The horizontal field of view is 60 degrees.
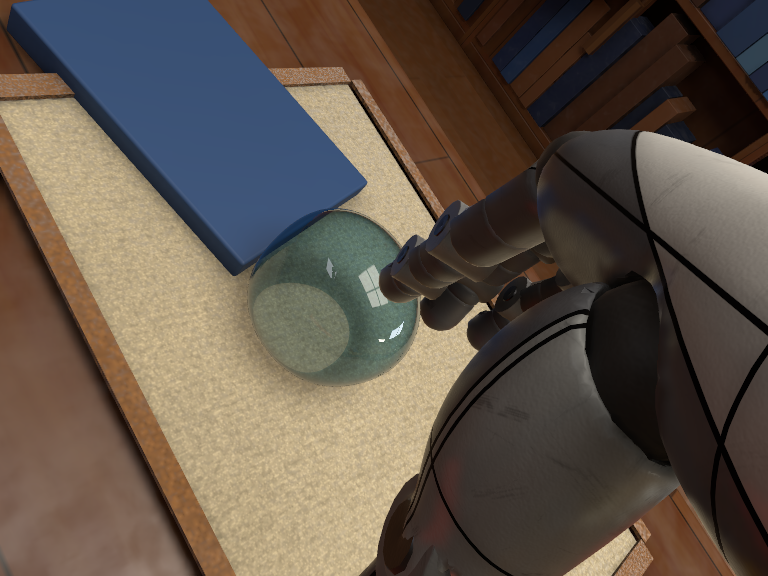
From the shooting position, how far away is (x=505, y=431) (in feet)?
0.29

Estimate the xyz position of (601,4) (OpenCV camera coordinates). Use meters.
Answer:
(0.742, -0.967, 2.253)

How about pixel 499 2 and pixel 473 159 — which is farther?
pixel 499 2

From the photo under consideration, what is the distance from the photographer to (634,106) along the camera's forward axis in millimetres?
2273

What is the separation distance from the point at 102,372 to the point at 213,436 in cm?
8.1

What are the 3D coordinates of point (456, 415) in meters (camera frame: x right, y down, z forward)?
(0.011, 0.019, 0.097)

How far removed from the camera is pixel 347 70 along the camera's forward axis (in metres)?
0.74

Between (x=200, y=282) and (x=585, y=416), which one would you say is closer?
(x=585, y=416)

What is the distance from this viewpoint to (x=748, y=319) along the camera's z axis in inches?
2.63

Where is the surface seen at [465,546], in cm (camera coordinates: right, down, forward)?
(1.2, 3.8, 9.8)

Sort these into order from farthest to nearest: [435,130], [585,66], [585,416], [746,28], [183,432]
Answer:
[585,66] > [746,28] > [435,130] > [183,432] > [585,416]

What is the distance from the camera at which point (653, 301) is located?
0.272ft

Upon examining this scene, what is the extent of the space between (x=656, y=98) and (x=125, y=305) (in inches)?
86.55

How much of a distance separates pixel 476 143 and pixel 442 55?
43.0cm

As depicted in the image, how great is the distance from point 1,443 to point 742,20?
7.426 feet

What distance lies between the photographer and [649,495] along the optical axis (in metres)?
0.09

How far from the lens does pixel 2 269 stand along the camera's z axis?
41.9 cm

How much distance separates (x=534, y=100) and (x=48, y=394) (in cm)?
237.6

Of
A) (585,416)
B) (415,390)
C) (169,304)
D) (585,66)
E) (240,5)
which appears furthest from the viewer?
(585,66)

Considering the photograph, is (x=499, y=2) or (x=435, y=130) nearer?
(x=435, y=130)

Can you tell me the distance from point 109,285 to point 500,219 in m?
0.36

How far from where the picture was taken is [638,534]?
0.62 m

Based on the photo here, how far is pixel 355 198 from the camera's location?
0.63 meters
